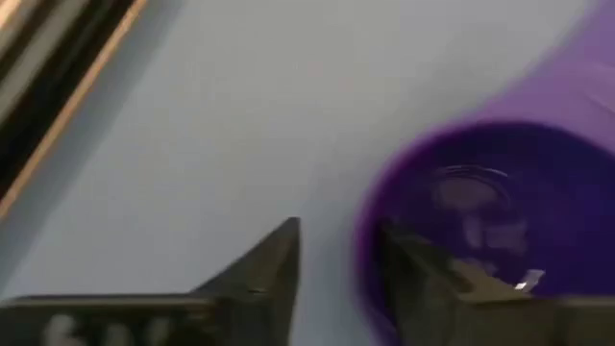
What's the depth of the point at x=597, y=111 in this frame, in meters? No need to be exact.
0.13
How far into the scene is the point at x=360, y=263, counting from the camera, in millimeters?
119
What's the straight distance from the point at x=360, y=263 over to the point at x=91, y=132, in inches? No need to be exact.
4
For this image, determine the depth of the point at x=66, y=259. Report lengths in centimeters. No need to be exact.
11
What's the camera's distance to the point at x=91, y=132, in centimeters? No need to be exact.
12
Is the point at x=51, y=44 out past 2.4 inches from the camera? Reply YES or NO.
YES
